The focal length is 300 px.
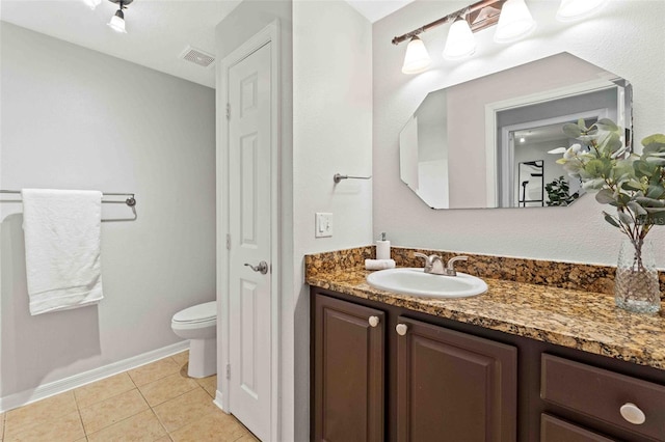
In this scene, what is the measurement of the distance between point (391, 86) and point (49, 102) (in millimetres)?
2216

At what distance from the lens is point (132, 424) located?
1691mm

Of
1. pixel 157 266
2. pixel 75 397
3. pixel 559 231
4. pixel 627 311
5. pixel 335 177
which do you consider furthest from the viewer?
pixel 157 266

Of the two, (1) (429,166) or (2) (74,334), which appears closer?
(1) (429,166)

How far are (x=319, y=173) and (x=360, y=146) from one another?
398 millimetres

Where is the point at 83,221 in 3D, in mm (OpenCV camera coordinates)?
(-1688, 4, 2037)

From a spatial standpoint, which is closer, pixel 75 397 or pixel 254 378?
pixel 254 378

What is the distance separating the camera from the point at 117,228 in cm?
228

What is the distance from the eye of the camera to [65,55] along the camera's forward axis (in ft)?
6.70

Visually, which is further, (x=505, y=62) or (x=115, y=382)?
(x=115, y=382)

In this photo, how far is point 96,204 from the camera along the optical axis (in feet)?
6.86

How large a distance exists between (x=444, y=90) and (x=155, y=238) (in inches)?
93.6

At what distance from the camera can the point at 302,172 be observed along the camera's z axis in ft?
4.63

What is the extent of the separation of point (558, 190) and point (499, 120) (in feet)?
1.34

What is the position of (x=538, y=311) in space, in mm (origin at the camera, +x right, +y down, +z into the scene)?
(628, 277, 915)

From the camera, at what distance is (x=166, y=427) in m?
1.67

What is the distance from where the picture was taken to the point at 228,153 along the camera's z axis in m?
1.80

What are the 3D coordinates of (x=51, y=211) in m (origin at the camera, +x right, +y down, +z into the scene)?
(-1.79, -0.06, 1.92)

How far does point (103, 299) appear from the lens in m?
2.20

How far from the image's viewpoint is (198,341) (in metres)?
2.19

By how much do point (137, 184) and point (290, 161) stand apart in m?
1.68

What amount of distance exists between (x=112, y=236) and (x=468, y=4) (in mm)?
2714

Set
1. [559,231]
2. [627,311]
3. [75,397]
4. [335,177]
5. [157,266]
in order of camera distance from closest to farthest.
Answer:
[627,311], [559,231], [335,177], [75,397], [157,266]
